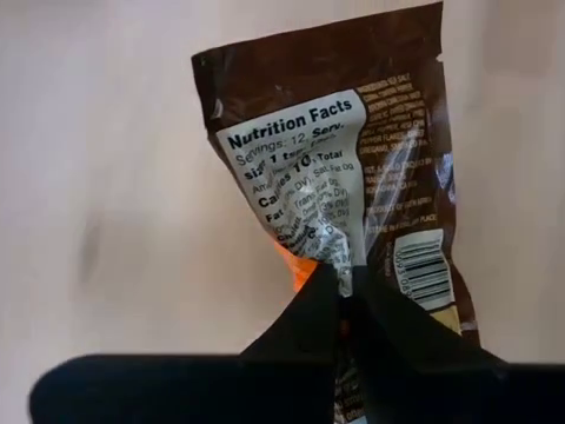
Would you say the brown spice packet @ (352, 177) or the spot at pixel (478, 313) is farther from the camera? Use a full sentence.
Comparing how far the brown spice packet @ (352, 177) and the spot at pixel (478, 313) are from the camera, the farther is the spot at pixel (478, 313).
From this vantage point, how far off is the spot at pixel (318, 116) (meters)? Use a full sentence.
Looking through the camera, the spot at pixel (318, 116) is about 0.097 m away.
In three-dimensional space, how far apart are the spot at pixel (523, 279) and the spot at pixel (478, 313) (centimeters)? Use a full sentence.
The 3D distance between the spot at pixel (523, 279) and the spot at pixel (478, 313) comes to 2.6 cm.
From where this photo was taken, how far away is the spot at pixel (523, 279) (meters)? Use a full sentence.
Measured from the camera, the spot at pixel (523, 279) is 0.161 m away.
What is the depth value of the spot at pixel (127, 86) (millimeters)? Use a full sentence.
Seen from the camera, the spot at pixel (127, 86) lies at a depth of 132 mm.
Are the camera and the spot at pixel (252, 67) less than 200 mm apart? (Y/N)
Y
